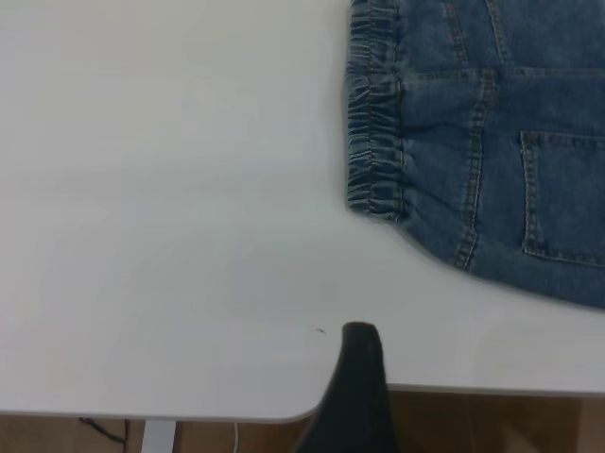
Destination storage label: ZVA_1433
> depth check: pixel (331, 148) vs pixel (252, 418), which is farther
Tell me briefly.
Pixel (331, 148), by depth.
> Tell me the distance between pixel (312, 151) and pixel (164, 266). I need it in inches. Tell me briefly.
The distance is about 5.8 inches.
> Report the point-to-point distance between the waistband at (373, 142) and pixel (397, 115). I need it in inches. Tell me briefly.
I'd say 1.1 inches.
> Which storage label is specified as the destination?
The specified destination storage label is ZVA_1433.
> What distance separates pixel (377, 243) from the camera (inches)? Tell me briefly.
Estimated at 17.0 inches.
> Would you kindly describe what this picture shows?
The picture shows part of a blue denim garment with a gathered waistband and a stitched pocket on a white surface, with a dark, blurred object at the bottom edge and a brown area beyond the surface's edge.
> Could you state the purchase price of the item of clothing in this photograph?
The purchase price of the denim garment cannot be determined from the photograph.
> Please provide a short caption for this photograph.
A blue denim garment with an elasticated waistband lies on a white surface.
